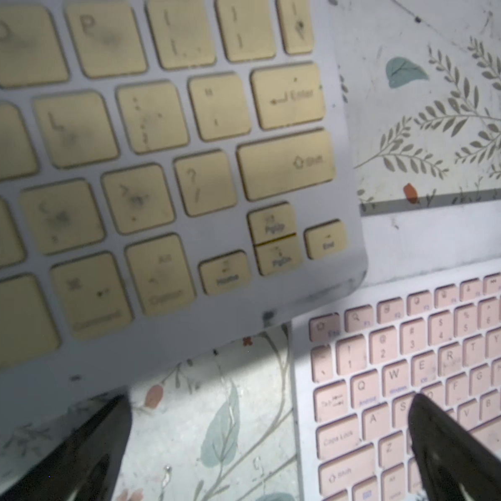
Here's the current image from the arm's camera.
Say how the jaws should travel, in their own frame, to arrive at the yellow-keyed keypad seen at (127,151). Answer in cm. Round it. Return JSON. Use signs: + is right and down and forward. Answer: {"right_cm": -3, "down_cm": -8, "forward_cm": 1}
